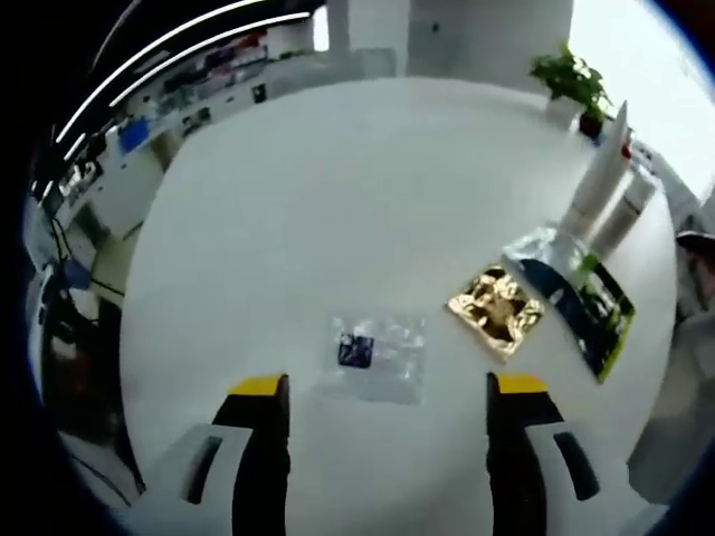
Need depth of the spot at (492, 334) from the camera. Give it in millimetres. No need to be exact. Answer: 154
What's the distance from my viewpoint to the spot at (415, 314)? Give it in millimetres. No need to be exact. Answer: 165
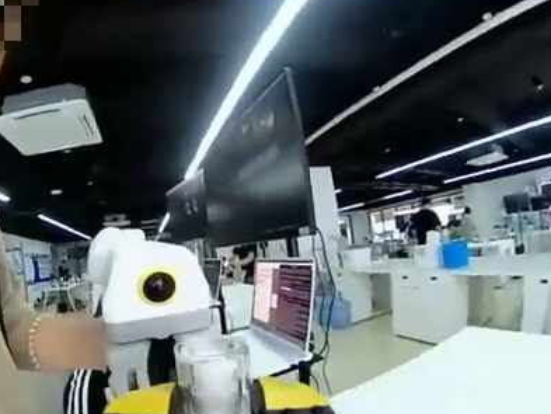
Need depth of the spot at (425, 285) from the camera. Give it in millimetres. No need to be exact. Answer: 2496
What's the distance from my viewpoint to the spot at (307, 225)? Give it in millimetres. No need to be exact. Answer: 545
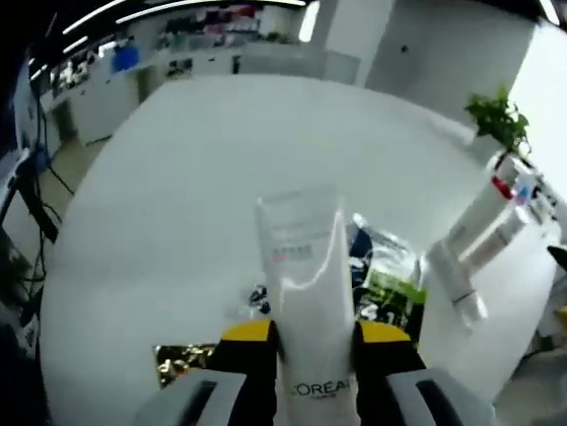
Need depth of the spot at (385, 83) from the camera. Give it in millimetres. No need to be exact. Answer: 2364
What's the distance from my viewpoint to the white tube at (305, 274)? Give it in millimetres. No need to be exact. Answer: 102
